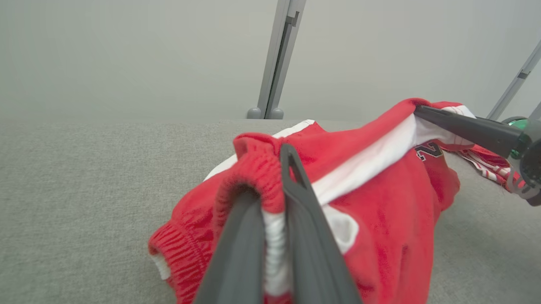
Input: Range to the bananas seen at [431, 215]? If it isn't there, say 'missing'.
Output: missing
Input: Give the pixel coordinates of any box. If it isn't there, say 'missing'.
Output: missing
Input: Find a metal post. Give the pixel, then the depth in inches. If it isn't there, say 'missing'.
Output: [283, 39], 23.8 inches
